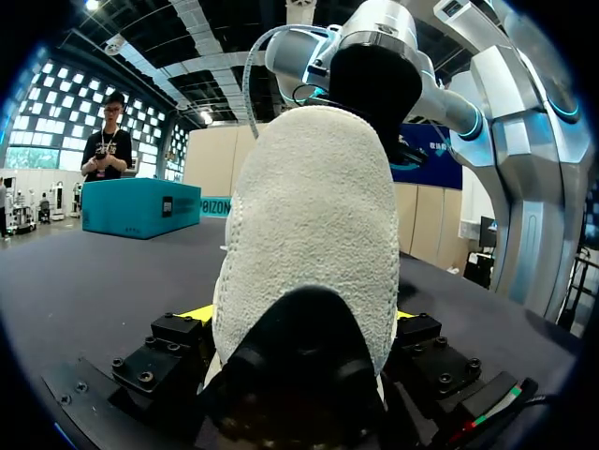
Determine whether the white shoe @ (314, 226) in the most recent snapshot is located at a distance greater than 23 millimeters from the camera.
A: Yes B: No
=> A
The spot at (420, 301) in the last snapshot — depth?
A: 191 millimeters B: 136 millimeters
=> A
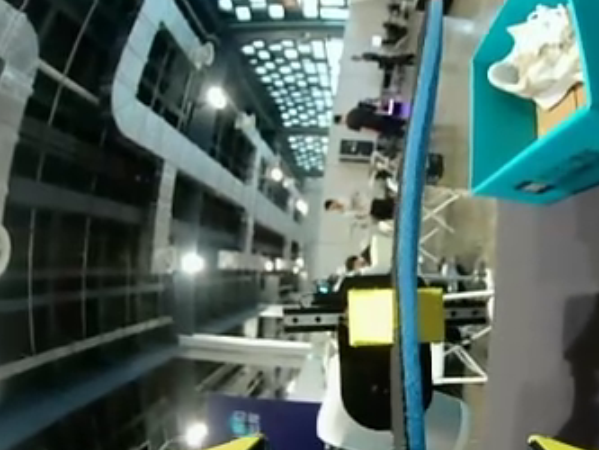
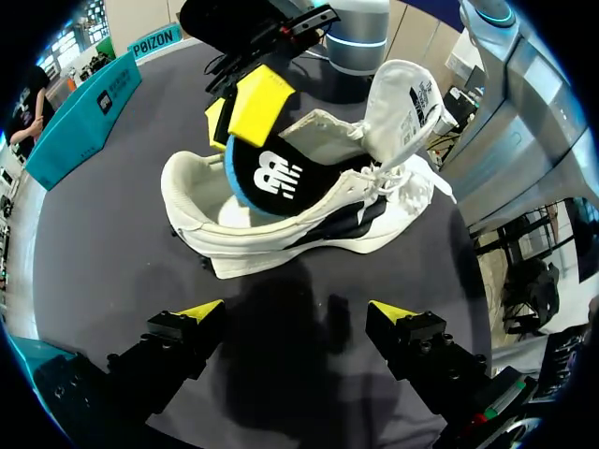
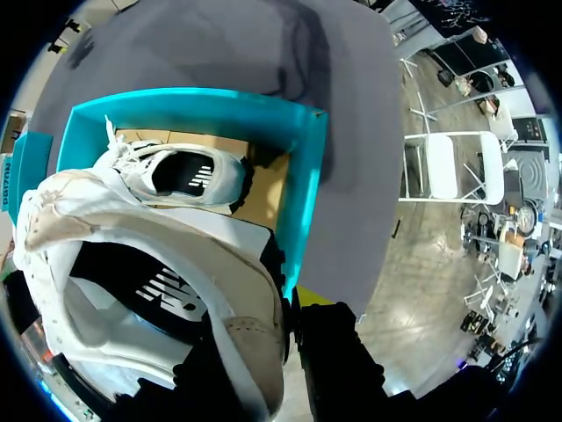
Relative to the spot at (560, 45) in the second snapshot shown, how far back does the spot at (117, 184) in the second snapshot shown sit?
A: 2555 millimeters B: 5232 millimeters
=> B
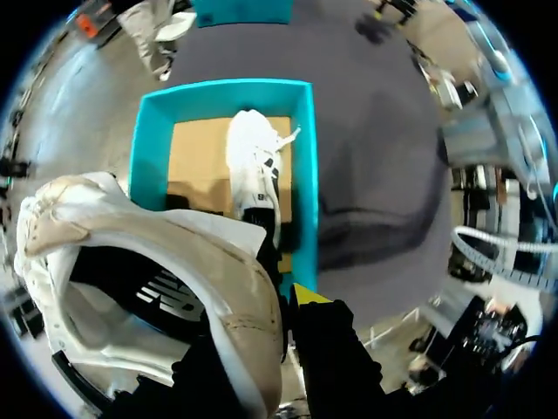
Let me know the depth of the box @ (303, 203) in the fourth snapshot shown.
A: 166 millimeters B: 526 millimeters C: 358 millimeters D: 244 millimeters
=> A
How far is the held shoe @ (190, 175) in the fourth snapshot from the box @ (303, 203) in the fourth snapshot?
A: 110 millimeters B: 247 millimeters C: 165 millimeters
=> C
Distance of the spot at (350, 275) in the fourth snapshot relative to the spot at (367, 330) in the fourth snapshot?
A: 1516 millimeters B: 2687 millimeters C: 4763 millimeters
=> A
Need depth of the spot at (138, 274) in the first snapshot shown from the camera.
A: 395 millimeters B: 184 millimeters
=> B
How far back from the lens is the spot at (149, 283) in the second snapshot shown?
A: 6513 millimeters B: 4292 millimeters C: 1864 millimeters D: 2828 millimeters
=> A
